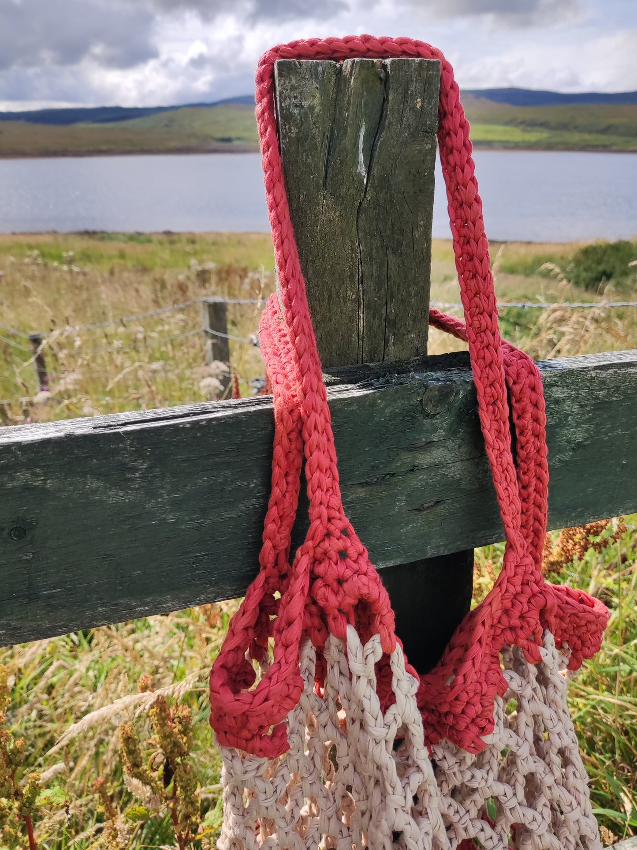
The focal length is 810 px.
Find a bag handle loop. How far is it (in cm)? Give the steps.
Pixel: (464, 265)
Endpoints: (337, 40), (520, 554)
Size in the image = sqrt((520 - 337)**2 + (554 - 40)**2) = 546 px
True size ~ 37.3 cm
Distance = focal length * true size / size in the image = 810 * 37.3 / 546 = 55.3 cm
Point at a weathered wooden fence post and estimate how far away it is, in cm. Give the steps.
Pixel: (373, 263)
Endpoints: (343, 63), (432, 662)
Size in the image = sqrt((432 - 343)**2 + (662 - 63)**2) = 606 px
True size ~ 40.5 cm
Distance = focal length * true size / size in the image = 810 * 40.5 / 606 = 54.1 cm
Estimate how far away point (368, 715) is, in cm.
54.3
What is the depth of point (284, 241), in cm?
52.7
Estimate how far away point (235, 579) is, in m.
0.559
